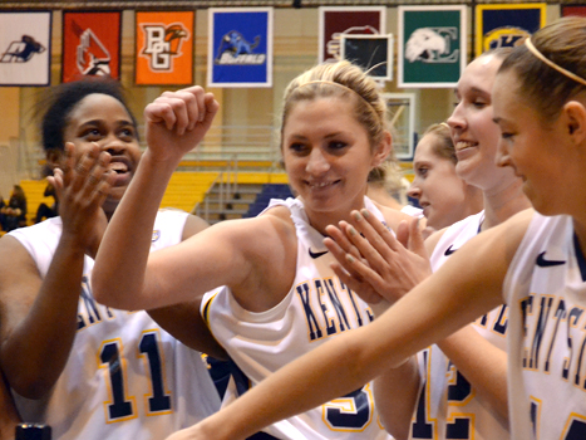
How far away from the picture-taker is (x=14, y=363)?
2.41m

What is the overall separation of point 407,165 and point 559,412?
12292mm

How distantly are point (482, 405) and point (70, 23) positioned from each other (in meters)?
12.9

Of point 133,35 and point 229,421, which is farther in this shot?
point 133,35

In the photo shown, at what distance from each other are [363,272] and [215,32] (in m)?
11.8

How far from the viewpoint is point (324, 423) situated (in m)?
2.27

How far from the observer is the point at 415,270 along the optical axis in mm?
1871

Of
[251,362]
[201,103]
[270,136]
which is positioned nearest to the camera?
[201,103]

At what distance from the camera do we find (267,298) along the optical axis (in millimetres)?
2315

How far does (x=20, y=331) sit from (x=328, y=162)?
1.02 meters

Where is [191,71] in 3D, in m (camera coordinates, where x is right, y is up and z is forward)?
(-1.73, 2.54, 13.87)

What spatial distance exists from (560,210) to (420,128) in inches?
535

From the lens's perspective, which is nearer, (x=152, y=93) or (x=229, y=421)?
(x=229, y=421)

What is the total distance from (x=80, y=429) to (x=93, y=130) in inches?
38.5

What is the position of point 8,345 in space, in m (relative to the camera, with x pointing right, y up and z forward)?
(-0.84, -0.37, 2.42)

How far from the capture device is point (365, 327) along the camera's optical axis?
5.11 feet

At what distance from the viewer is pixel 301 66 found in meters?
15.3

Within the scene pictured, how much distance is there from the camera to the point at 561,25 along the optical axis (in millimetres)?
1514

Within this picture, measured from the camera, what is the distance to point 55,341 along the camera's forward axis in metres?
2.35

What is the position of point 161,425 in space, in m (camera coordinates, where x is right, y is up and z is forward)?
(-0.41, -0.63, 2.51)

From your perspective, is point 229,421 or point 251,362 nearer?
point 229,421

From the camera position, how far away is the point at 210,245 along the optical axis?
6.97ft

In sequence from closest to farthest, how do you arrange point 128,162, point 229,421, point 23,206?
point 229,421 < point 128,162 < point 23,206
